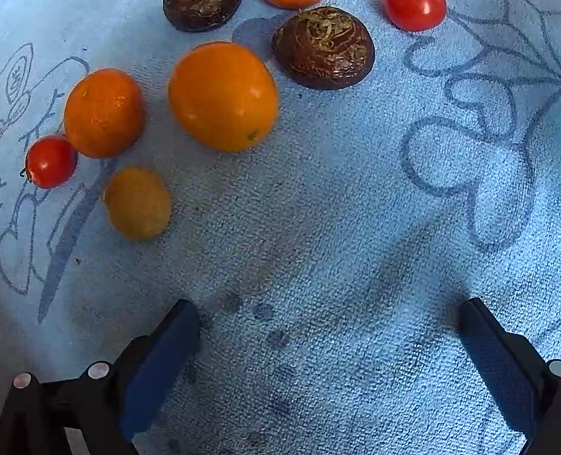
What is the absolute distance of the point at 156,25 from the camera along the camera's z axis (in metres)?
0.142

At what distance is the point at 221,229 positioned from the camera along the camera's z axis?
117 millimetres

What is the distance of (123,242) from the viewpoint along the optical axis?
0.399 ft

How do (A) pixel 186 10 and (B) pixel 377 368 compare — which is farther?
(A) pixel 186 10

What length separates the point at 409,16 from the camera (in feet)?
0.350

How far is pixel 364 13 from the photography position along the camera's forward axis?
0.406 feet

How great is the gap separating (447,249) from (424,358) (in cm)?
4.1

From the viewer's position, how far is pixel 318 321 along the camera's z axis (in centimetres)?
10.7

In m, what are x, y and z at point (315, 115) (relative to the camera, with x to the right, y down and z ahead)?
(0.013, -0.044, 0.118)

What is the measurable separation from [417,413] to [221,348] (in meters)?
0.076

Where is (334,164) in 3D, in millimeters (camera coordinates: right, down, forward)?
(20, -23, 114)

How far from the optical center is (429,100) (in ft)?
0.367

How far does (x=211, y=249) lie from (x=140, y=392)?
59 mm

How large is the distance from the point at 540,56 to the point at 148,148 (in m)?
0.198

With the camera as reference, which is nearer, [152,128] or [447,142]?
[447,142]

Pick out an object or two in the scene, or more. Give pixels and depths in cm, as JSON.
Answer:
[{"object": "tomato", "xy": [415, 1], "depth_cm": 10.1}, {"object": "blue towel", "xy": [330, 195], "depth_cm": 11.2}, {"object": "big orange", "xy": [224, 95], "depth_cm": 9.6}, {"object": "small yellowish fruit", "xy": [138, 203], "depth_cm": 10.6}]

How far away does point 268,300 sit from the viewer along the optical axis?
110 millimetres
